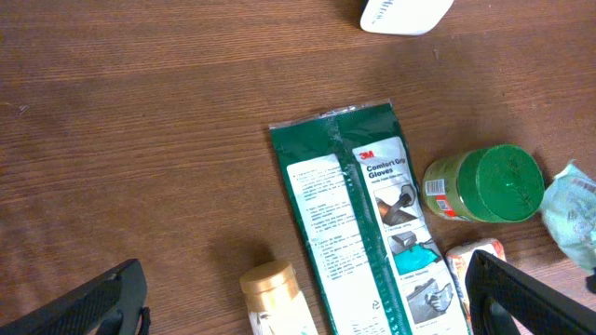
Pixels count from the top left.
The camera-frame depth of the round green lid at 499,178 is 25.2 centimeters.
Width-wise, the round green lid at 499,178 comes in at 7.3 centimeters.
